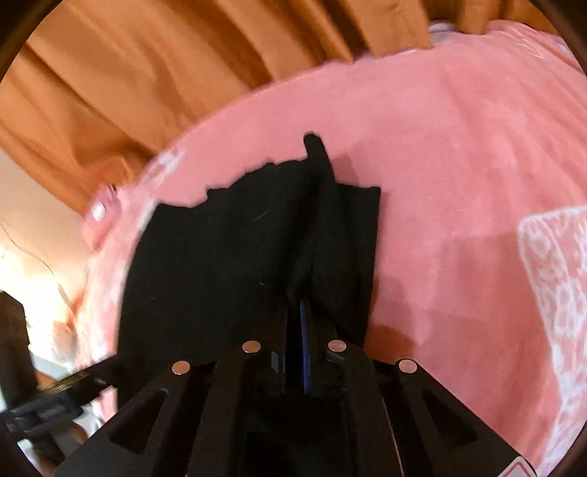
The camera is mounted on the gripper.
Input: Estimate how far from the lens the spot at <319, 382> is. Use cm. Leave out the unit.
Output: 6.5
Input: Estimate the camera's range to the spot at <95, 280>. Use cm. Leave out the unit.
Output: 52.2
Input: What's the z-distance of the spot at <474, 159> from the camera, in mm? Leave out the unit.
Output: 147
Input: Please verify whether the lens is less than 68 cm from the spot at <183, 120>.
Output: Yep.
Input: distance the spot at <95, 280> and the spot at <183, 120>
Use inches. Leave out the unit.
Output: 22.1
